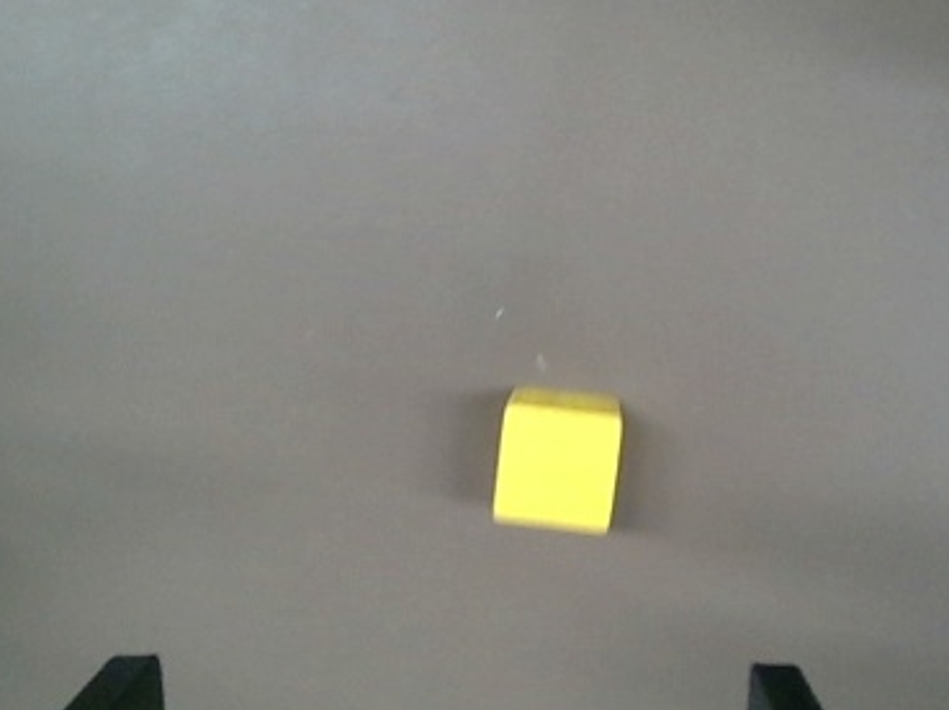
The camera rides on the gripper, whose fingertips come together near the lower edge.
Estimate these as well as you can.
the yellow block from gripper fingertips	250 mm.
